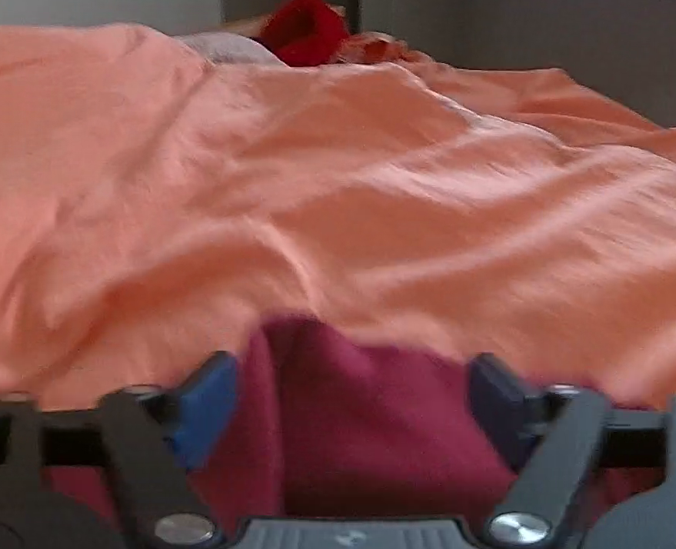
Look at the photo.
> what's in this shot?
A gripper over a piece of maroon cloth, with a rumpled orange sheet spread out behind it and a bright red item at the back.
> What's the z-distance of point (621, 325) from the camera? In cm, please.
It's about 28.0cm away.
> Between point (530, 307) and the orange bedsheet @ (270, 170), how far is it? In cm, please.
approx 23.3cm
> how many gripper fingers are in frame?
Two
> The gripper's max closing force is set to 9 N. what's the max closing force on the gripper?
It's set to 9 N.
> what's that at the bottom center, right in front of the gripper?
It's a crumpled piece of maroon cloth.
